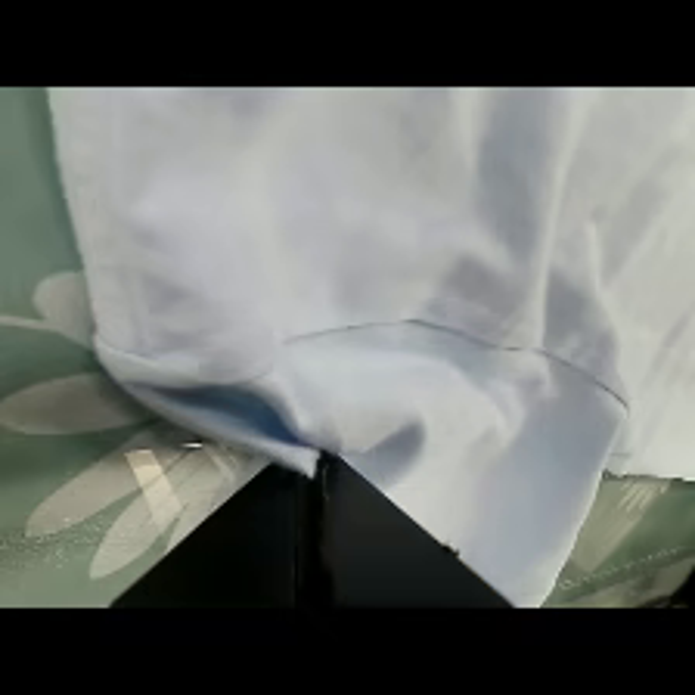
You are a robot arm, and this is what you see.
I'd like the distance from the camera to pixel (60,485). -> approximately 5.6 in
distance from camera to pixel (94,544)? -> approximately 6.2 in
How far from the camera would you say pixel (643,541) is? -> approximately 18.5 in
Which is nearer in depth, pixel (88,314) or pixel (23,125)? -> pixel (23,125)
